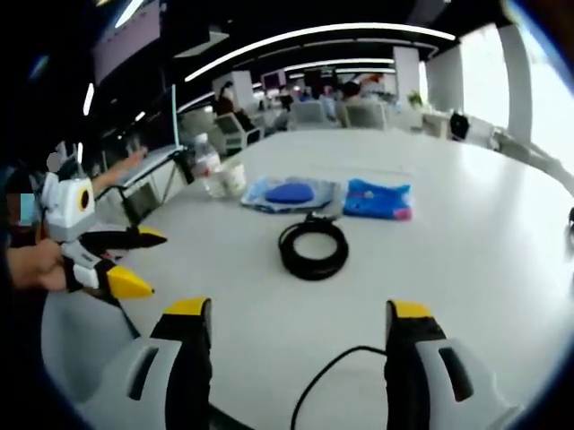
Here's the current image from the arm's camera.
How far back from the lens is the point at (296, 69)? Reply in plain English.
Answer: Looks like 4.24 metres.
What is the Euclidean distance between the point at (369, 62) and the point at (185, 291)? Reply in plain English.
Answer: Roughly 6.27 metres.
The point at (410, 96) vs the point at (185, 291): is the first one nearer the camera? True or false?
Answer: false
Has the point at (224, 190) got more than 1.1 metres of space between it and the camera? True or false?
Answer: false
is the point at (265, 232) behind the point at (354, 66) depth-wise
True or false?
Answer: false
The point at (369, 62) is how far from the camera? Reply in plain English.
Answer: It's about 3.80 metres away.
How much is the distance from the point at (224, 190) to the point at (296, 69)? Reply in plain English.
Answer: That's roughly 5.68 metres.
